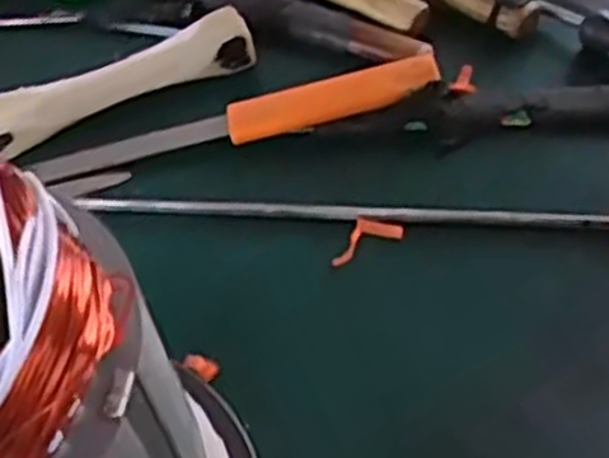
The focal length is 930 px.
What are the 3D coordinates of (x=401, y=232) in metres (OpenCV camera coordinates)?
(0.048, 0.001, 0.464)

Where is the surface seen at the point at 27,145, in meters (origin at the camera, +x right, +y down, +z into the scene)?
(-0.162, -0.048, 0.534)

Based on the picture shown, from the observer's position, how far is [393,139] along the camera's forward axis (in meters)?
0.508

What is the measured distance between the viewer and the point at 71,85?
21.35 inches

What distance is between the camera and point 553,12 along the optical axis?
0.556 meters

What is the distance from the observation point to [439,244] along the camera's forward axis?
0.459m

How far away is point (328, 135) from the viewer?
510 mm

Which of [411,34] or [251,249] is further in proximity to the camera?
[411,34]

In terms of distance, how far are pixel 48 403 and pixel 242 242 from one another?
0.237 m

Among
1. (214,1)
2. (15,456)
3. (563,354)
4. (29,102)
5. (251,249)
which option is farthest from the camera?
(214,1)

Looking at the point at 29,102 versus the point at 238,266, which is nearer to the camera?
the point at 238,266

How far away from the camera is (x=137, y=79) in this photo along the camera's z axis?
549 millimetres

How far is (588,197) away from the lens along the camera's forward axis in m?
0.485

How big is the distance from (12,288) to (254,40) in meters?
0.346

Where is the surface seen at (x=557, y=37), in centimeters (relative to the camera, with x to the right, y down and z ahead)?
(15.1, -11.4, 55.8)

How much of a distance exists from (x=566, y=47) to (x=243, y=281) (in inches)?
9.75

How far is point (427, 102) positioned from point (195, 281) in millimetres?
159

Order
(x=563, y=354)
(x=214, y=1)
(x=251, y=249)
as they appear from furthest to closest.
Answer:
(x=214, y=1), (x=251, y=249), (x=563, y=354)

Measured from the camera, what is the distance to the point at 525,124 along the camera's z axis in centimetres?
50.3

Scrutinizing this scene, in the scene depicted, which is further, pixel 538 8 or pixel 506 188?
pixel 538 8

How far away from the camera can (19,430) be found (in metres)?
0.238

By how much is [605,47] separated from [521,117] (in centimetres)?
7.6

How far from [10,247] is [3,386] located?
0.125ft
